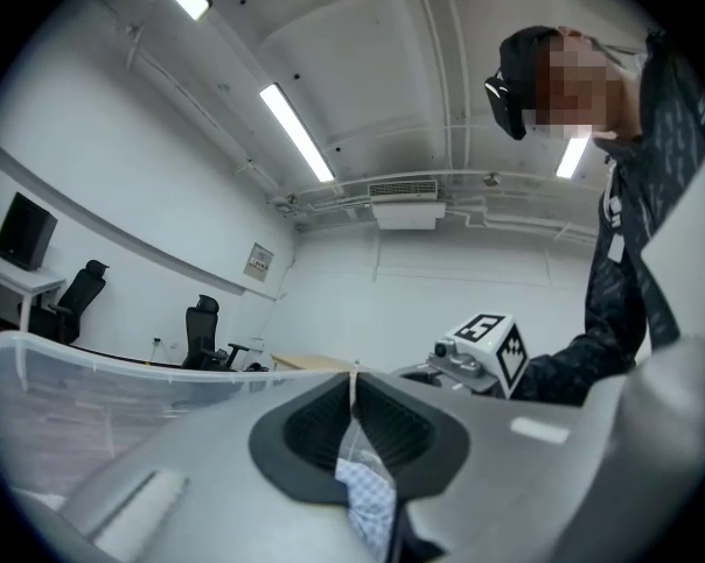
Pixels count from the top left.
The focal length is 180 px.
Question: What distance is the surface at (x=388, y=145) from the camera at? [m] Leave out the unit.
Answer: 1.883

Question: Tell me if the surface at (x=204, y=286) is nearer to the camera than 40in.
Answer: nope

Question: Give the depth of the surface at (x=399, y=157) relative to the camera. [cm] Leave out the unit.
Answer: 202.2

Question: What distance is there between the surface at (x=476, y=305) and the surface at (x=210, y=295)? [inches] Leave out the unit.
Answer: 143.8

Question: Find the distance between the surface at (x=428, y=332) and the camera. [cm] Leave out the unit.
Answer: 210.2

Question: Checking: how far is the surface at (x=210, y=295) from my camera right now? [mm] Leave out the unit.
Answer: 2116

